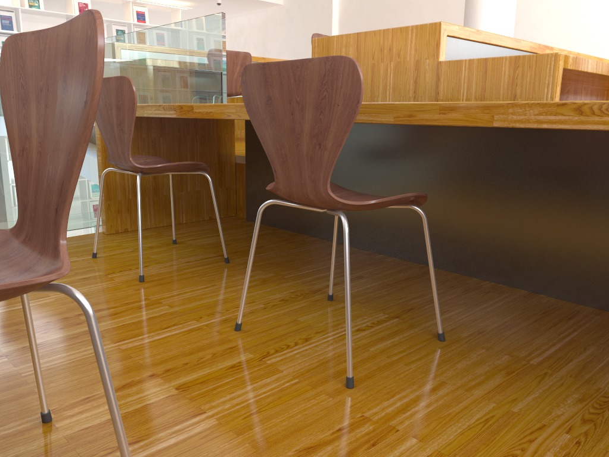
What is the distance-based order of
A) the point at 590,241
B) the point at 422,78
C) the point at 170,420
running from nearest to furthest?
the point at 170,420
the point at 590,241
the point at 422,78

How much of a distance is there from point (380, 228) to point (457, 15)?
5423 mm

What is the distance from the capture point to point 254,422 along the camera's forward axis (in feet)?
3.31

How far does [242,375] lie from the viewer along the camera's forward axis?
46.8 inches

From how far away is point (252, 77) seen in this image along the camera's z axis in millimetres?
1248

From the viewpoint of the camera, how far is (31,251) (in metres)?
0.73

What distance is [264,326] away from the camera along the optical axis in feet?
4.81

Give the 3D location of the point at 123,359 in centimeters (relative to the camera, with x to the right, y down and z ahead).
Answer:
(-43, 31, 126)

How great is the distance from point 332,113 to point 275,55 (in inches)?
332

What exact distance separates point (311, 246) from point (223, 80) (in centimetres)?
123

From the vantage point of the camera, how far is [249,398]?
3.59ft

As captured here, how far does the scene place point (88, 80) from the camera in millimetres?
595

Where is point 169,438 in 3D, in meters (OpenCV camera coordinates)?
(-0.24, 0.38, 0.96)

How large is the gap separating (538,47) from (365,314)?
200 cm

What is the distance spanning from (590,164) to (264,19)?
8616mm

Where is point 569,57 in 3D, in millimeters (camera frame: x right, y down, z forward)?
(951, -613, 1893)

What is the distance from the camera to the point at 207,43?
3.02m

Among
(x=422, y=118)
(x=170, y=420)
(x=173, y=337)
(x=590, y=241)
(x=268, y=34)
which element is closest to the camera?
(x=170, y=420)

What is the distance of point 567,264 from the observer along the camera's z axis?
1682mm

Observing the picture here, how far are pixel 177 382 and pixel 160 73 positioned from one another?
76.0 inches

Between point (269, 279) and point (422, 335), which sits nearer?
point (422, 335)

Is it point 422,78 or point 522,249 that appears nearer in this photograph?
point 522,249

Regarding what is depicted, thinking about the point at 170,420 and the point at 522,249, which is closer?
the point at 170,420
